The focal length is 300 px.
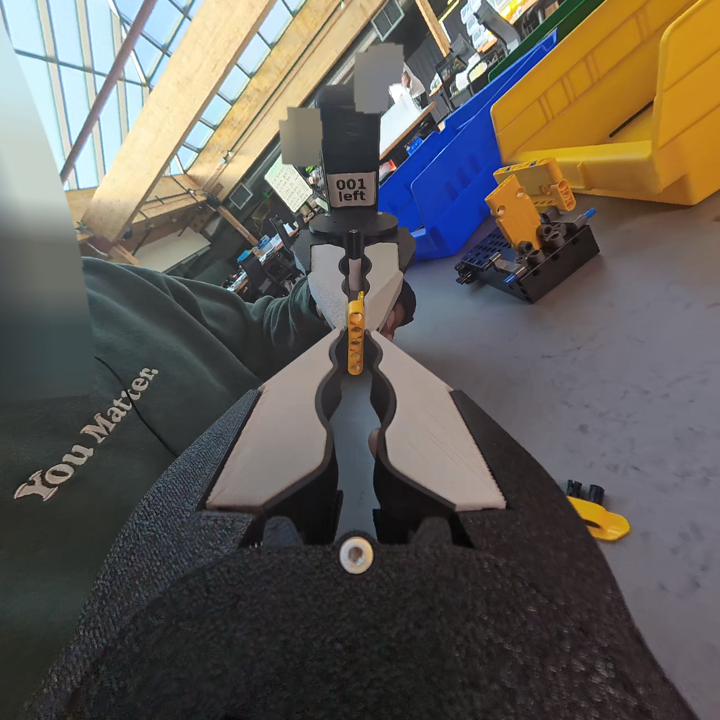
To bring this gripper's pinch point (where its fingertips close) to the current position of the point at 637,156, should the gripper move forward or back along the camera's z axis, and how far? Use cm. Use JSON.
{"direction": "forward", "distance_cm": 2.5}

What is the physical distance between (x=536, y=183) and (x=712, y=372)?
0.553 ft

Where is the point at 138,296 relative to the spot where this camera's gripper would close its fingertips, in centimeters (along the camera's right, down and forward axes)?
(-25.2, -5.8, 19.1)

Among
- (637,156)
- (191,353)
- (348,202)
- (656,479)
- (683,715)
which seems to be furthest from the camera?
(191,353)

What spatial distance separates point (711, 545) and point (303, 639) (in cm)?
13.7

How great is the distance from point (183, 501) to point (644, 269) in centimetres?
25.8

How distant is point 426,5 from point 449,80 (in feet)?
8.827

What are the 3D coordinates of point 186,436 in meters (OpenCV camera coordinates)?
(-0.156, 0.068, 0.270)

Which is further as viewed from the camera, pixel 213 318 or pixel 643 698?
pixel 213 318

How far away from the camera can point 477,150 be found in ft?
1.166

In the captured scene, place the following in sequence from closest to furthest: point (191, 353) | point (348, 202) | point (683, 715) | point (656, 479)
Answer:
point (683, 715) < point (656, 479) < point (348, 202) < point (191, 353)

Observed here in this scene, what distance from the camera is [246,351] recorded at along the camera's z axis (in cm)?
40.8

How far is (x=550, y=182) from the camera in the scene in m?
0.211

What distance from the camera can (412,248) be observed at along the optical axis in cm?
21.8

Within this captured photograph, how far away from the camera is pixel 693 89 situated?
15.3cm

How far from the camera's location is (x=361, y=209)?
265 mm

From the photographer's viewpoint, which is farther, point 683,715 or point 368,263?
point 368,263

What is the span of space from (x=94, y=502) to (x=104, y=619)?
8.30 inches

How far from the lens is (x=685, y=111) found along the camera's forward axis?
0.516 ft

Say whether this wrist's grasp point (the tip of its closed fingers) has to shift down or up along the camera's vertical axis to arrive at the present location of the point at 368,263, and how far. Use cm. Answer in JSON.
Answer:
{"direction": "up", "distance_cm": 5.2}

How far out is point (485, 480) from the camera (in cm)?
6.8

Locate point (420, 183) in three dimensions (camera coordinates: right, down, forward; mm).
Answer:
(67, -195, 333)

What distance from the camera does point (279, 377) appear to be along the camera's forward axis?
0.100m

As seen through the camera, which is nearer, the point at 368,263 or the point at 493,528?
the point at 493,528

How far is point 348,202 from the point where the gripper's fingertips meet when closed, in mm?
162

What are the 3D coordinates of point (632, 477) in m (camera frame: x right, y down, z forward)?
(0.112, 0.048, 0.124)

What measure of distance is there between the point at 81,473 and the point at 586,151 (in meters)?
0.424
